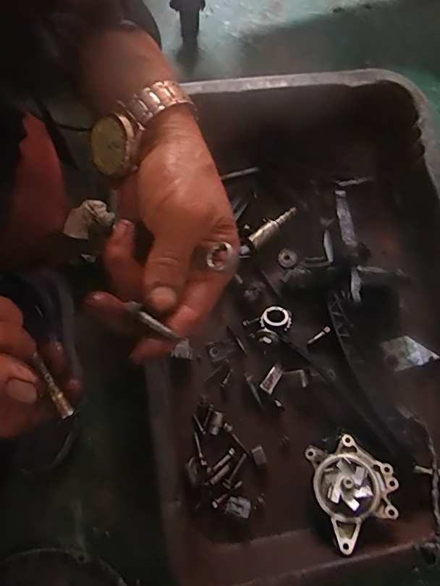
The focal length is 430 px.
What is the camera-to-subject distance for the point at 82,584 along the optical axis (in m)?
0.51

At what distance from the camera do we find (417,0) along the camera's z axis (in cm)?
72.5

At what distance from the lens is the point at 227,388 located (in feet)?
1.95

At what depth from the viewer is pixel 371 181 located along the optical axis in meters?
0.66

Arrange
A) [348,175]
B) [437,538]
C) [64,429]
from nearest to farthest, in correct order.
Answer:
[437,538], [64,429], [348,175]

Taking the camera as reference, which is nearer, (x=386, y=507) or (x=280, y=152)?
(x=386, y=507)

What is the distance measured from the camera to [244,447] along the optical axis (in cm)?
58.0

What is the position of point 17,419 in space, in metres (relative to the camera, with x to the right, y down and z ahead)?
(-0.105, 0.065, 0.220)

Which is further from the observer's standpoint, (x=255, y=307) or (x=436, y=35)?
(x=436, y=35)

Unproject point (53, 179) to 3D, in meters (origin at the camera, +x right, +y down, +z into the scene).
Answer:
(-0.231, -0.157, 0.591)

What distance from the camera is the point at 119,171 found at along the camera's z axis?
26.2 cm

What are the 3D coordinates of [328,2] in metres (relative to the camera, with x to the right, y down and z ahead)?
(0.190, -0.508, 0.744)

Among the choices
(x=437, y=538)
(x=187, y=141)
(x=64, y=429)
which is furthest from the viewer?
(x=64, y=429)

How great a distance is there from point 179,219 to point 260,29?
65.6 cm

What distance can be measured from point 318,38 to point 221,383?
23.73 inches

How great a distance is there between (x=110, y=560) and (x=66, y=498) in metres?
0.10

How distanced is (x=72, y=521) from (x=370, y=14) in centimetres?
92.5

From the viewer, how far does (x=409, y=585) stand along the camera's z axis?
550 millimetres

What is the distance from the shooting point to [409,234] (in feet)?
2.06

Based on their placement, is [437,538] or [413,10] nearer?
[437,538]

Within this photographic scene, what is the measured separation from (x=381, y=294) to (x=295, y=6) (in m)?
0.53

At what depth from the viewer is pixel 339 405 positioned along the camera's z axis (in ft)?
1.96

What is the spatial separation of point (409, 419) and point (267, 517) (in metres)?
0.23
